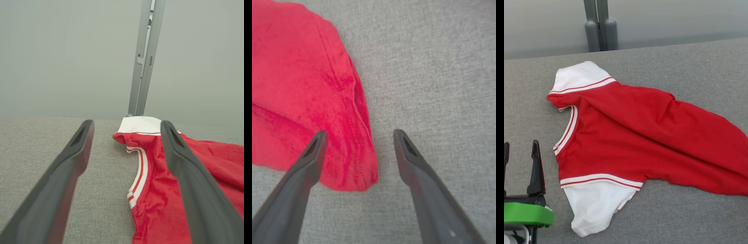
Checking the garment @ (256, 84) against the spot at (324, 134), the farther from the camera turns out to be the garment @ (256, 84).
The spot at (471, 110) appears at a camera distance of 12.1 cm.
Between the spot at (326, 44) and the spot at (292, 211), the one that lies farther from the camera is the spot at (326, 44).
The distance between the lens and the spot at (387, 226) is 11.6 cm.
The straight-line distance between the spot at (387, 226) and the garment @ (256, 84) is 16.2 cm.
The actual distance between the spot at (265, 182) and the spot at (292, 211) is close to 10.5 cm.
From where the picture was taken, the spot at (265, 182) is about 13.9 cm away.
